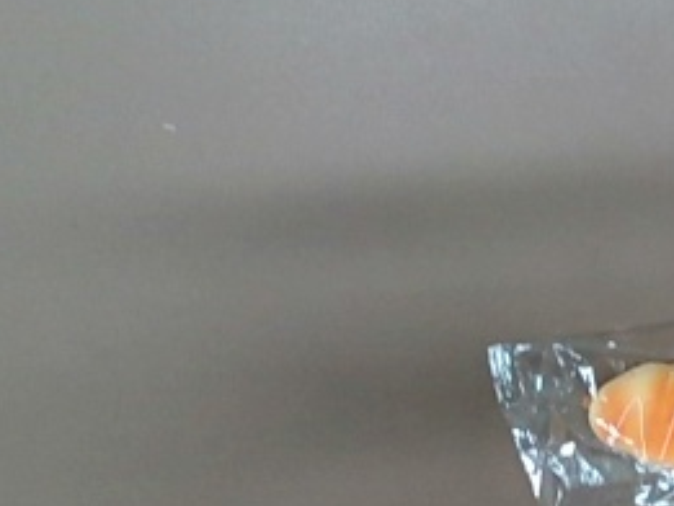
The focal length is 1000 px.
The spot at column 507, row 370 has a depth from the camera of 47 cm.
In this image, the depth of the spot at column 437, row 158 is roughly 46 cm.
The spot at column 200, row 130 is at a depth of 47 cm.
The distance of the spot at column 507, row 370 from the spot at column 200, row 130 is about 18 cm.
